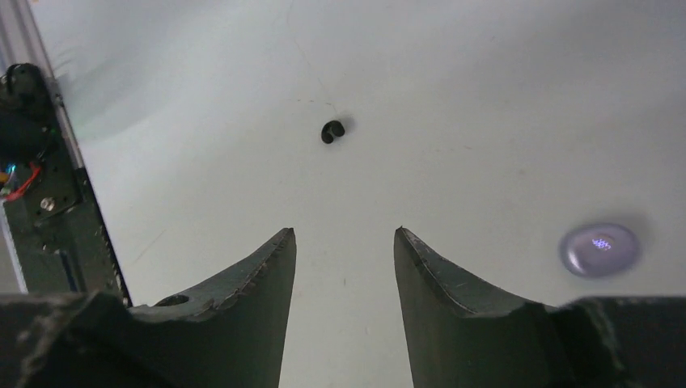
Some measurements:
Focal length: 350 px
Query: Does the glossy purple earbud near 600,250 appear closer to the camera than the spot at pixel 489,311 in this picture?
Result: no
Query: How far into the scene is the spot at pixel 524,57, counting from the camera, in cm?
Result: 35.9 centimeters
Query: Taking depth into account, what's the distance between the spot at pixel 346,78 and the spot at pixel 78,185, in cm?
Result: 35.4 centimeters
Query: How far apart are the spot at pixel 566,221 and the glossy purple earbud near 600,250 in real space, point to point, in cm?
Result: 4.0 centimeters
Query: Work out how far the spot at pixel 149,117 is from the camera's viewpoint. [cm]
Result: 42.0 centimeters
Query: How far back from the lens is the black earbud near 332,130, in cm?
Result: 37.2 centimeters
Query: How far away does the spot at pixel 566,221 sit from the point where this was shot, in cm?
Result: 34.0 centimeters
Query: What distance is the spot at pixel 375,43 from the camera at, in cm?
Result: 38.4 centimeters
